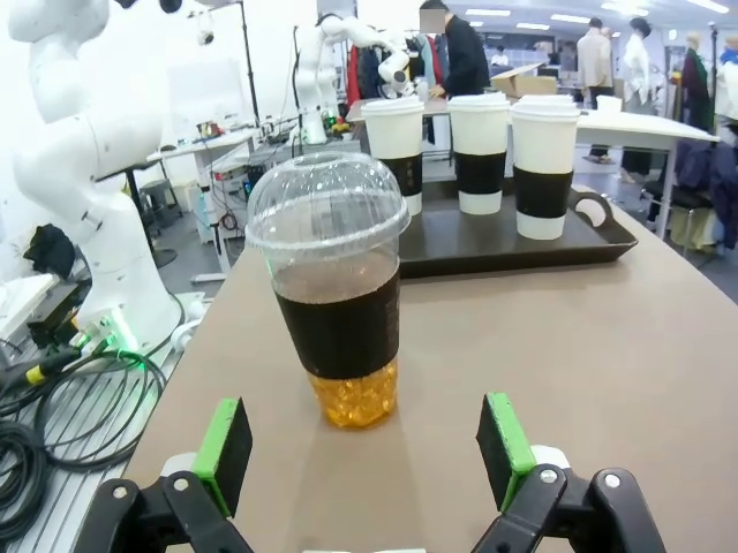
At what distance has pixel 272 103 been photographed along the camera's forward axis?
2420 millimetres

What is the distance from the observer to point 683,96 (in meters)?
3.357

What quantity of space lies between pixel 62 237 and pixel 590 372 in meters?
2.841

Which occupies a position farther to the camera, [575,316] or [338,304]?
[575,316]

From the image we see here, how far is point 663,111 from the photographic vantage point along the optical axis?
3728mm

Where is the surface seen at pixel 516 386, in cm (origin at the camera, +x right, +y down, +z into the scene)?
(11.1, 7.5, 30.0)

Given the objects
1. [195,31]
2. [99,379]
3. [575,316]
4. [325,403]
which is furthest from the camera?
[195,31]

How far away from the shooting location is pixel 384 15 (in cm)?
353.0

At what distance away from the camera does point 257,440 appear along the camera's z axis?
28.0 centimetres

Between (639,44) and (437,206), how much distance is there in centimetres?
399.0

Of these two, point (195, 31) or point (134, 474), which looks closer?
point (134, 474)

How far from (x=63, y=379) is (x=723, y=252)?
338.3 centimetres

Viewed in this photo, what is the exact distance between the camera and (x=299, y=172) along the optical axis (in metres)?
0.202

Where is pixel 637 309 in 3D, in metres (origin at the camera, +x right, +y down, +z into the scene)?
(0.268, 0.021, 0.361)

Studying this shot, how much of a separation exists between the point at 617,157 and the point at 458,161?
185.65 inches

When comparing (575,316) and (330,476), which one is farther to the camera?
(575,316)

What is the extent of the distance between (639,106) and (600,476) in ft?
14.275

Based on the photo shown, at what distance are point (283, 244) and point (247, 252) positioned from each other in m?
0.401

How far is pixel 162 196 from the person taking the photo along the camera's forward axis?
3563 millimetres

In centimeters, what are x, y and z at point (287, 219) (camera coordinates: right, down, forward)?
(-4.0, -3.4, 20.0)

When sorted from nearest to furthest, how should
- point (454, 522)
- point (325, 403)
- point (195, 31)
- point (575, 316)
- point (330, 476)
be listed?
point (454, 522)
point (330, 476)
point (325, 403)
point (575, 316)
point (195, 31)

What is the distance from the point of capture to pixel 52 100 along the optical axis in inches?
18.94

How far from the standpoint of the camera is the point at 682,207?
2021 millimetres
